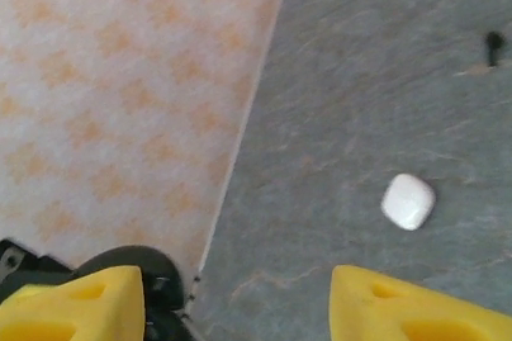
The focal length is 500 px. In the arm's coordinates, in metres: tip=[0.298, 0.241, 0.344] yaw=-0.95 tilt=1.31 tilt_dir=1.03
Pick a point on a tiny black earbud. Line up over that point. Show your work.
Tiny black earbud: at (493, 43)
Going straight down, the gripper lands: right of the image
Gap right in the image: about -0.060 m
Gap up in the image: about 0.273 m
Image right, in the arm's axes = (cos(yaw), sin(yaw)) = (cos(-0.95), sin(-0.95)) = (0.582, -0.813)
Image up, in the arm's axes = (-sin(yaw), cos(yaw)) = (0.813, 0.582)
Move = gap right * image right + gap up * image up = -0.060 * (0.582, -0.813) + 0.273 * (0.813, 0.582) = (0.187, 0.208) m
Target = tip + move = (0.298, 0.241) + (0.187, 0.208) = (0.485, 0.449) m
Distance to move = sqrt(0.187^2 + 0.208^2) = 0.280 m
Lined up to begin with (within 0.02 m)? 0.280 >= 0.02, so no
